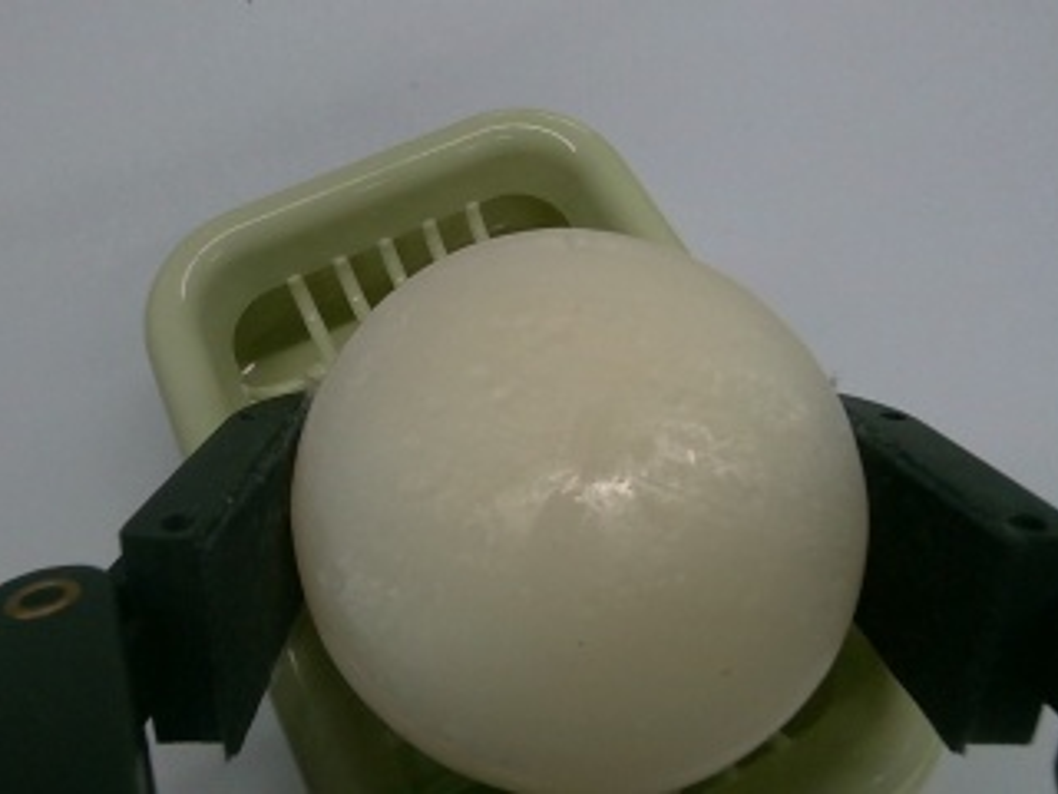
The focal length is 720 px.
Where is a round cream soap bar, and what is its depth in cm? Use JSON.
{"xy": [580, 487], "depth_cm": 6.7}
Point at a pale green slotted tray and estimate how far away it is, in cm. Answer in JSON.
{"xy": [272, 279], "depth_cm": 12.4}
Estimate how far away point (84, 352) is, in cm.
14.4
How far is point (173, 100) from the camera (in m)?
0.17
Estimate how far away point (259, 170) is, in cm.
16.1
